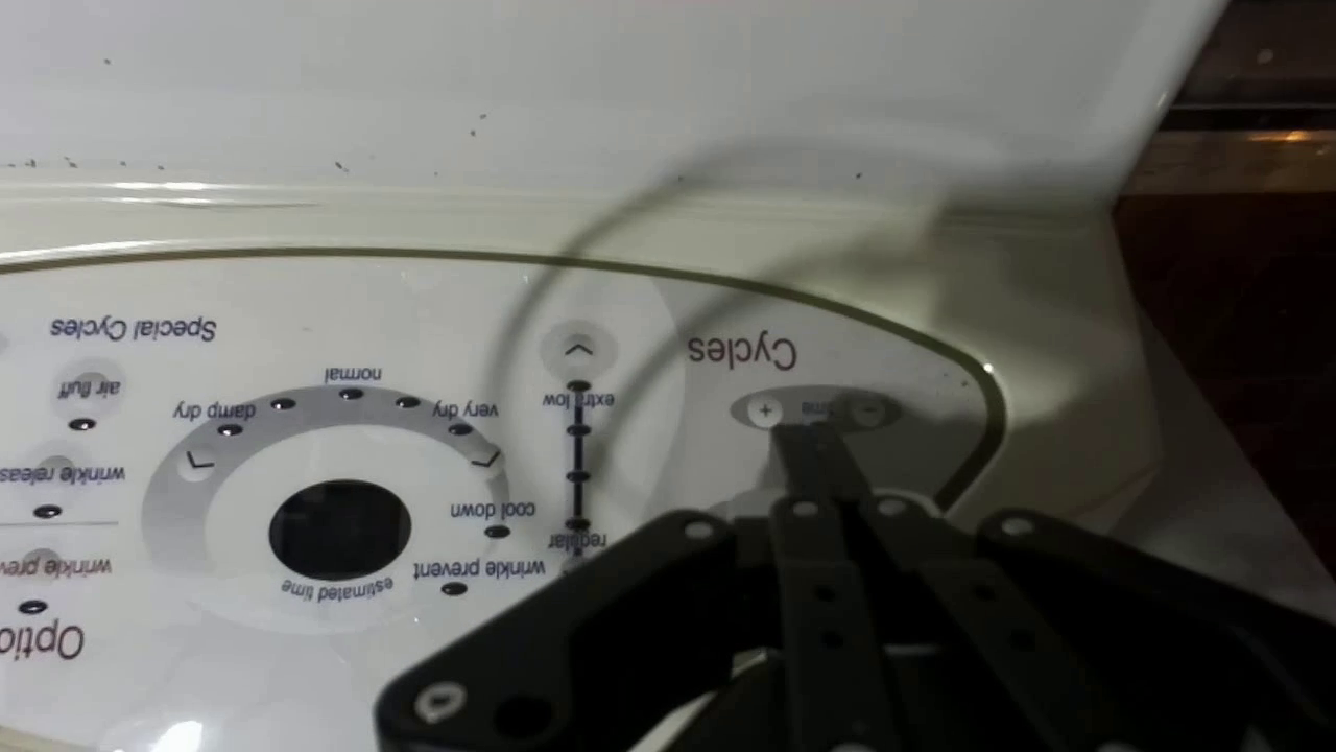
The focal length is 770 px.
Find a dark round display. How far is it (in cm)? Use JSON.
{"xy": [340, 529], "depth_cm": 19.4}
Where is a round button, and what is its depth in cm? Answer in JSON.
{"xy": [763, 405], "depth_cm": 21.3}
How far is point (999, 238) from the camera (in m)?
0.24
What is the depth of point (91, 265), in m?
0.21
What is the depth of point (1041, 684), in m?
0.08
